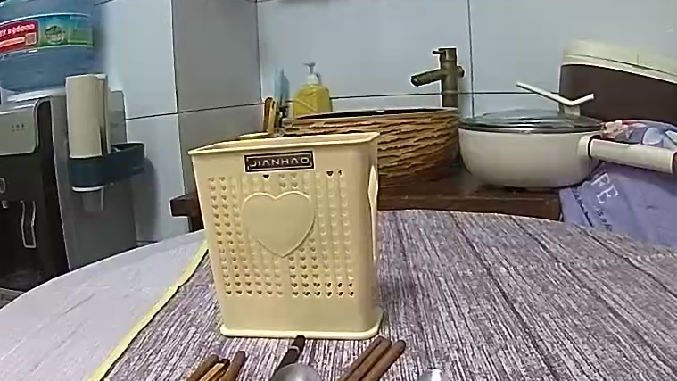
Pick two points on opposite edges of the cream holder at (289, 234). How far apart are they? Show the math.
Real span ≈ 13.3 cm
Opposite edges: (207, 237), (375, 234)
Span in pixels = √((375 - 207)² + (237 - 234)²) = 168 px
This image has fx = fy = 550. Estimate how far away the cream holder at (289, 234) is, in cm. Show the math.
Depth = focal length · real span / span in pixels = 550 · 13.3 / 168 = 43.5 cm
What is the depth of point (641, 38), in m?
1.21
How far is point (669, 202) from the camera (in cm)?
79.9
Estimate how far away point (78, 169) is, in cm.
97.6
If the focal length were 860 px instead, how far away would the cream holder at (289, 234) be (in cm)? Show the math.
Depth = focal length · real span / span in pixels = 860 · 13.3 / 168 = 68.1 cm
